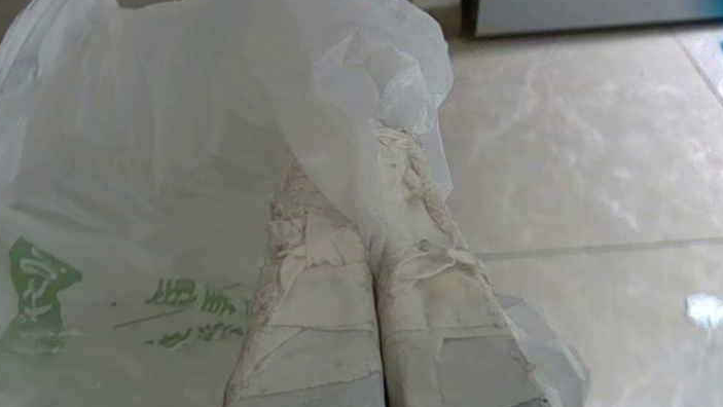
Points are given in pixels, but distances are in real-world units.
**Question:** Distance between the point at (485,214) and the point at (612,171) please
**Answer:** ~22.8cm.

**Question:** For this image, determine the depth of the point at (610,233).
**Answer:** ~101.3cm.

**Question:** From the camera, how far is the point at (485,214)?
**Answer:** ~104.2cm.

**Question:** Quick one: depth of the point at (599,104)?
**Answer:** ~121.1cm.

